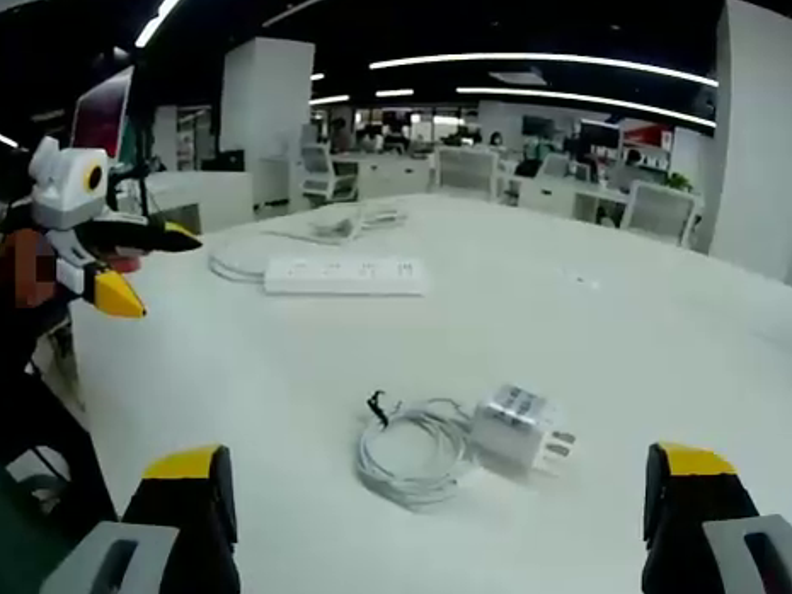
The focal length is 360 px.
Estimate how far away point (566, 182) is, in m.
2.445
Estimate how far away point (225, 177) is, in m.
2.019
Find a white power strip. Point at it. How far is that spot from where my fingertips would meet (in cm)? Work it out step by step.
Where the fingertips would meet: at (469, 444), depth ≈ 12.8 cm
White power strip: at (292, 273), depth ≈ 43.9 cm
Forward = object depth - fingertip depth = 43.9 - 12.8 = 31.1 cm
Right of the fingertips ≈ -20.1 cm
Down from the fingertips ≈ -8.6 cm
Straight-line distance = sqrt(forward^2 + right^2 + down^2) = sqrt(31.1^2 + (-20.1)^2 + (-8.6)^2) = 38.0 cm
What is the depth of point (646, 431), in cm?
24.8
